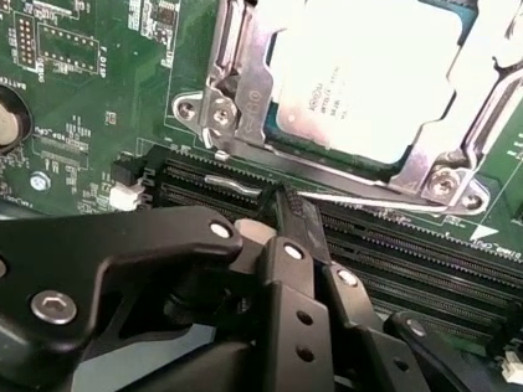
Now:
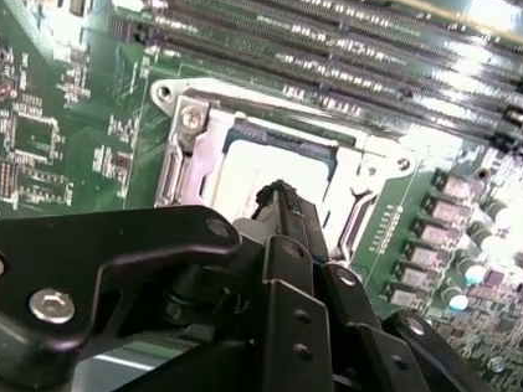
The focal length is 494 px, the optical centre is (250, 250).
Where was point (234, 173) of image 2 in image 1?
[317, 29]
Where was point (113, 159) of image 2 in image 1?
[154, 12]
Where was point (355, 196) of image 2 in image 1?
[500, 71]
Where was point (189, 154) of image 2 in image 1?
[253, 1]
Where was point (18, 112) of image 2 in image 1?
out of view
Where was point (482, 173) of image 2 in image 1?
out of view
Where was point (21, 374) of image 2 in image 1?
on the gripper
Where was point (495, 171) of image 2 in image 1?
out of view
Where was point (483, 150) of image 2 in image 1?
out of view
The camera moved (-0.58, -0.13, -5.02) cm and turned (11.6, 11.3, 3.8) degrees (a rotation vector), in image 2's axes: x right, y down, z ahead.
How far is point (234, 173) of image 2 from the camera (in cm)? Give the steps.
In image 1: (317, 29)
Lens distortion: small
With the camera's turn undone = (317, 29) rotated by (-11.6, -11.3, -3.8) degrees = (207, 141)
Shift in y = 141 - 173 = -32 px
Pixels from centre = 141 - 250 = -109 px
Depth = (focal length * move down - pixels from centre * move ahead) / shift = (494 * (-0.13) - (-109) * (-5.02)) / (-32) = (-64.22 - 547.18) / (-32) = -611.4 / (-32) = 19.1 cm
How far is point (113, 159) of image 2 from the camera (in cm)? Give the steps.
In image 1: (154, 12)
Lens distortion: small
With the camera's turn undone = (154, 12) rotated by (-11.6, -11.3, -3.8) degrees = (46, 125)
Shift in x = 46 - 113 = -67 px
Pixels from centre = 46 - 250 = -204 px
Depth = (focal length * move right - pixels from centre * move ahead) / shift = (494 * (-0.58) - (-204) * (-5.02)) / (-67) = (-286.52 - 1024.08) / (-67) = -1310.6 / (-67) = 19.6 cm
